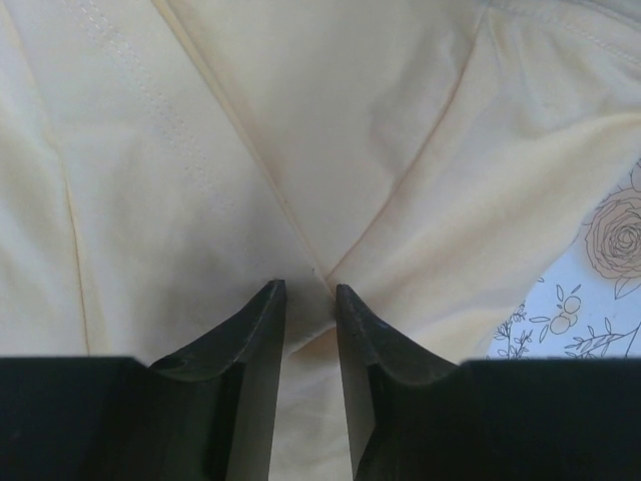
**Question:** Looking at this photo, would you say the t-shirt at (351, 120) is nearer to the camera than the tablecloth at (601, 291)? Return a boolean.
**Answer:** True

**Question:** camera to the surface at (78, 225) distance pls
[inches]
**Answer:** 5.4in.

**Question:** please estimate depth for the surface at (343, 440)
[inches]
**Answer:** 6.4in.

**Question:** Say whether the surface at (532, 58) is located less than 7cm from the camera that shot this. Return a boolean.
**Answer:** False

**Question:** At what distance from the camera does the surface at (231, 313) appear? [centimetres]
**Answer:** 15.3cm.

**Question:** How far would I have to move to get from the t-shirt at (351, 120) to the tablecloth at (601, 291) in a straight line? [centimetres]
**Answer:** 13.8cm.

